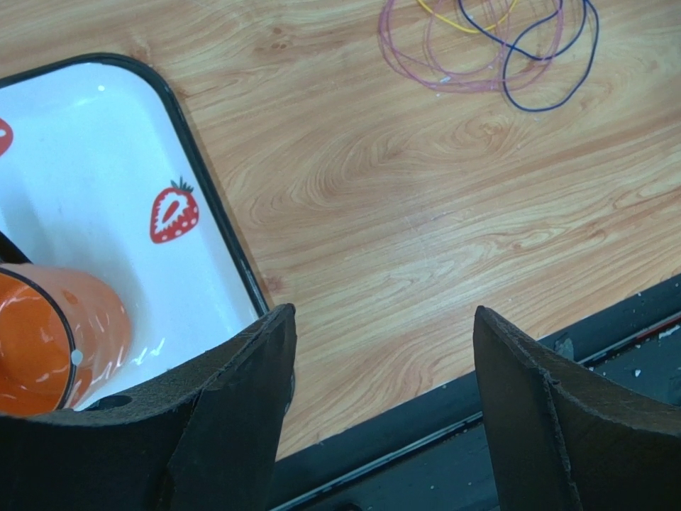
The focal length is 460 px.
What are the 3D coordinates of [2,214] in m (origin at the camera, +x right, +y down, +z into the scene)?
(-0.209, -0.025, 0.307)

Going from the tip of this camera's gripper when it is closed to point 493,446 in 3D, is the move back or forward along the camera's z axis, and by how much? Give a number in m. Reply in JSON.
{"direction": "back", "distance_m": 0.033}

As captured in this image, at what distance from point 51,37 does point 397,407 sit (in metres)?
0.34

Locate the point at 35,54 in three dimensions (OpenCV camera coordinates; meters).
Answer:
(-0.194, -0.129, 0.314)

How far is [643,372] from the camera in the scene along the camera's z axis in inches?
13.82

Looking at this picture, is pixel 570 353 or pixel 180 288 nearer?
pixel 180 288

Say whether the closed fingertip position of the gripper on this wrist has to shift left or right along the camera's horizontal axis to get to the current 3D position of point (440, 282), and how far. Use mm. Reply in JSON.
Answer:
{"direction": "right", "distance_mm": 61}

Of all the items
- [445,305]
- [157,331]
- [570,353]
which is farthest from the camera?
[570,353]

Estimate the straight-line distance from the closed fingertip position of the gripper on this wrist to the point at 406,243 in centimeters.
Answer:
19.3

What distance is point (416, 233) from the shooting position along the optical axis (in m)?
0.34

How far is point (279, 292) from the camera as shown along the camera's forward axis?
1.070 feet

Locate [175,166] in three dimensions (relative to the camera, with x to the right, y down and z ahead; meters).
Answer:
(-0.108, -0.059, 0.315)

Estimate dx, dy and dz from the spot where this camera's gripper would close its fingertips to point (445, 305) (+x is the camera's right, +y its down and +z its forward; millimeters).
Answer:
(65, 17, 189)

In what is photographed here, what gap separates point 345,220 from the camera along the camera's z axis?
0.33 metres

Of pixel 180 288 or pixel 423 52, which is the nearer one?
pixel 180 288

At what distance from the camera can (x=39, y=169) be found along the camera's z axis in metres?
0.31

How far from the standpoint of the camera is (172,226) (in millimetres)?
316

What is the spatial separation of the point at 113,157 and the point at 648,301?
0.42 m

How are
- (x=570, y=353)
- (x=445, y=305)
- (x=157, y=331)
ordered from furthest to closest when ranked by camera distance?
(x=570, y=353)
(x=445, y=305)
(x=157, y=331)

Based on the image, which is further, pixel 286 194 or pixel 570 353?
pixel 570 353

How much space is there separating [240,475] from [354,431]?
0.830ft

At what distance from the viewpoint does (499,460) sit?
109 millimetres

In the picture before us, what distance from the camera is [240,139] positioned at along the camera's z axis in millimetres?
326

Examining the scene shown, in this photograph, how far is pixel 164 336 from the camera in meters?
0.31

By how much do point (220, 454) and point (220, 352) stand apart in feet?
0.09

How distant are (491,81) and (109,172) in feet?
0.91

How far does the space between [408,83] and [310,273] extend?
158 mm
